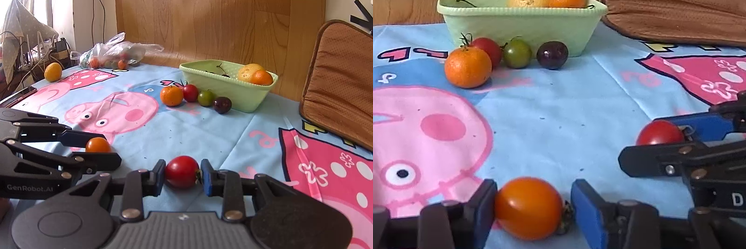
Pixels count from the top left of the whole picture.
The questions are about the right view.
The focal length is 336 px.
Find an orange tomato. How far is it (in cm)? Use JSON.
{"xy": [529, 208], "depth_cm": 13.3}
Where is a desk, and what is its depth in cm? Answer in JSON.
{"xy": [576, 107], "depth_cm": 25.3}
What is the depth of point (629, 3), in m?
0.52
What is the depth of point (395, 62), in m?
0.31
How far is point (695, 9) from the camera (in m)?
0.54
